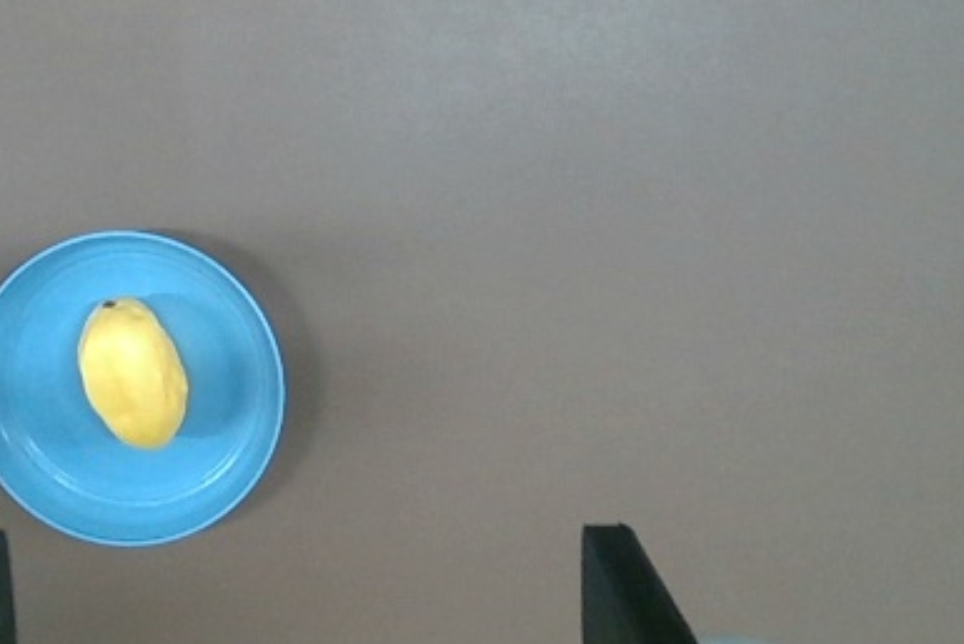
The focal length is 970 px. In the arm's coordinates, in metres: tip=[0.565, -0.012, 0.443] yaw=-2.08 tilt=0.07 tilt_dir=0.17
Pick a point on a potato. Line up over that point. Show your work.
Potato: at (133, 372)
Spot straight below the gripper: (366, 241)
Offset right in the image ~ -0.131 m
Offset up in the image ~ -0.065 m
Image right, in the arm's axes = (cos(yaw), sin(yaw)) = (cos(-2.08), sin(-2.08)) = (-0.487, -0.873)
Image up, in the arm's axes = (-sin(yaw), cos(yaw)) = (0.873, -0.487)
Move = offset right * image right + offset up * image up = -0.131 * (-0.487, -0.873) + (-0.065) * (0.873, -0.487) = (0.007, 0.146) m
Goal = tip + move = (0.565, -0.012) + (0.007, 0.146) = (0.572, 0.134) m
Length of the move = sqrt(0.007**2 + 0.146**2) = 0.146 m
Lined up before the move (within 0.02 m)? 0.146 >= 0.02, so no
